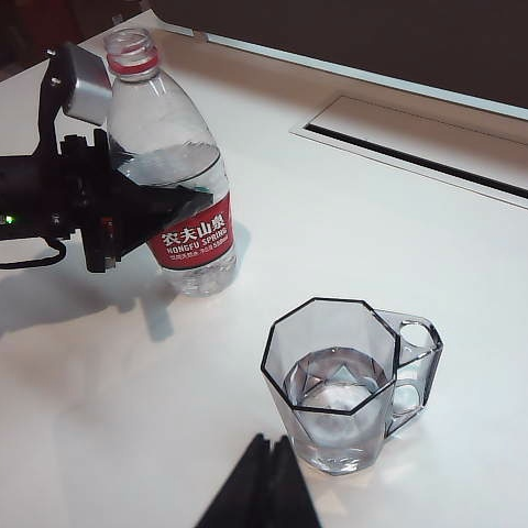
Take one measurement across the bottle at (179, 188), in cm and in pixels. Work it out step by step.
Actual size ≈ 22.4 cm
Opposite edges: (108, 35), (225, 286)
Apparent size = √((225 − 108)² + (286 − 35)²) = 277 px
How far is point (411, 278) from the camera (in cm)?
46.2
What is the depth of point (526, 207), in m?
0.517
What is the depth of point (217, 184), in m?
0.393
